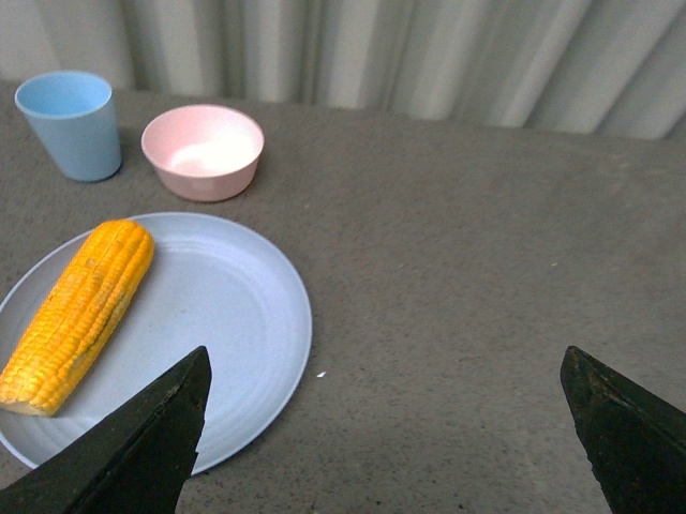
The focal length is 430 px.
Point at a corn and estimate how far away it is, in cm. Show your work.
Pixel: (75, 321)
Endpoints: (17, 412), (136, 223)
Span in the image = sqrt((136 - 17)^2 + (412 - 223)^2) = 223 px
Physical span: about 15.2 cm
Distance from the camera = focal length * physical span / span in the image = 430 * 15.2 / 223 = 29.3 cm
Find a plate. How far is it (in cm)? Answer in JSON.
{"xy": [220, 289], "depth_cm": 36.3}
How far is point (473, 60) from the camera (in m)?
0.571
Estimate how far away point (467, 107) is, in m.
0.633
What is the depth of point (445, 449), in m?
0.312
